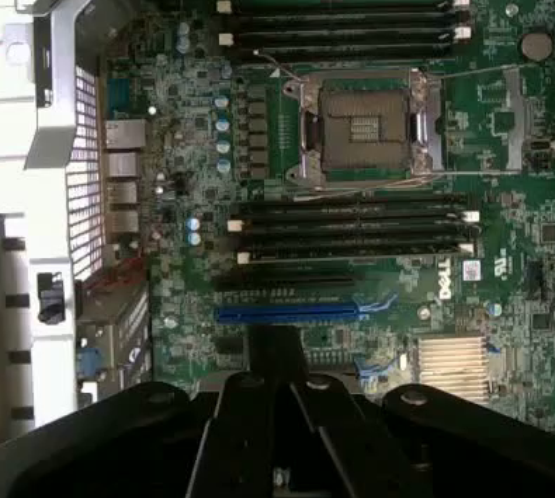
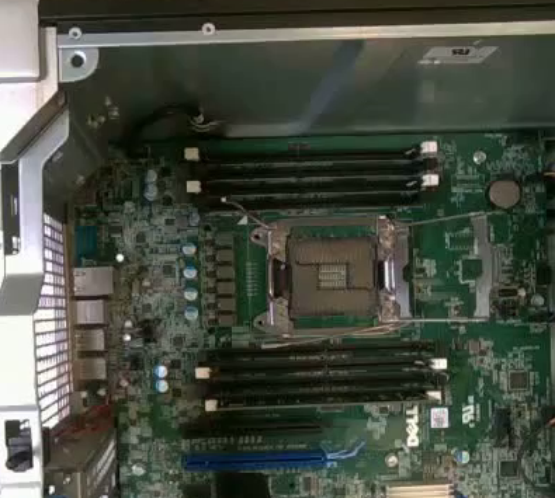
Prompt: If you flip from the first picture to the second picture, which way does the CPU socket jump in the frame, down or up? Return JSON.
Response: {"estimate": "down"}

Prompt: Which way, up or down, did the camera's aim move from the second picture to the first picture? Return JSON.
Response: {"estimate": "down"}

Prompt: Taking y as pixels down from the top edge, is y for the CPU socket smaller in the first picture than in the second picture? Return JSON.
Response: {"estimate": "yes"}

